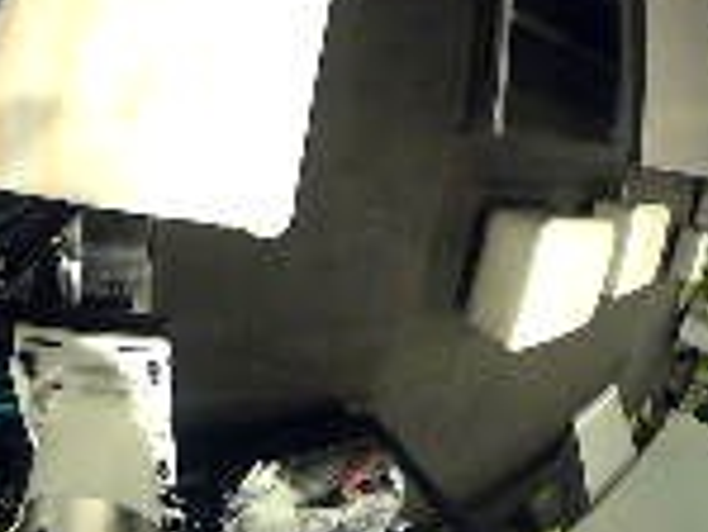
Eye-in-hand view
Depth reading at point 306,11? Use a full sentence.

Point 306,11 lies at roughly 28.9 cm from the camera.

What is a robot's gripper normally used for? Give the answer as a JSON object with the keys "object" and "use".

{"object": "robot gripper", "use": "grasping, holding and moving things"}

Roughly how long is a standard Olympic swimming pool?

50 metres

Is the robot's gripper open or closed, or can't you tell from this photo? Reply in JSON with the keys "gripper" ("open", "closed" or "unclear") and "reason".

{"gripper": "unclear", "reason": "The photo is blurry and no pair of gripper fingers can be clearly made out."}

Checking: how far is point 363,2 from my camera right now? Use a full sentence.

The range from the camera to point 363,2 is 91.1 cm.

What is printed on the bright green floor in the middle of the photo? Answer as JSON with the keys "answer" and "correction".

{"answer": null, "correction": "The surface in the middle of the photo is dark grey-brown, not bright green, and no print can be seen on it."}

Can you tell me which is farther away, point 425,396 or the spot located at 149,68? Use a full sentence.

In this photo, of point 425,396 and the spot located at 149,68, the more distant one is point 425,396.

